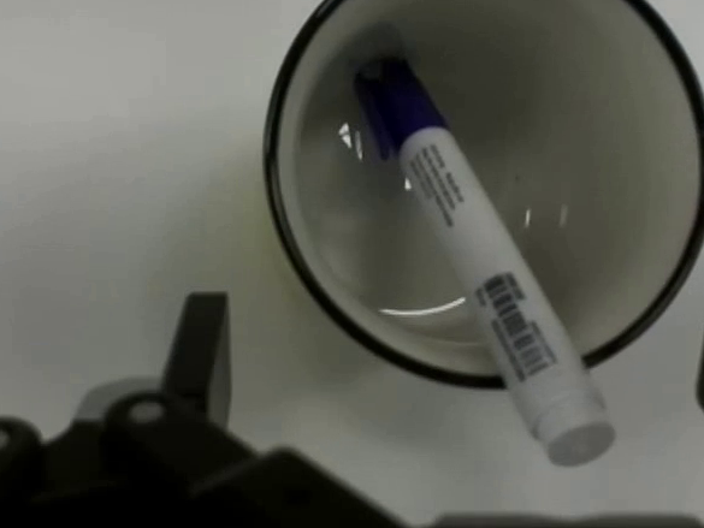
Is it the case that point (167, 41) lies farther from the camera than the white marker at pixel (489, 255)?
yes
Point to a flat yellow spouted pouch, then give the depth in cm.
can't see any flat yellow spouted pouch
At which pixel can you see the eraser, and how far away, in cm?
no eraser visible
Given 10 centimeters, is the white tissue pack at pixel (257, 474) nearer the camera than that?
not found
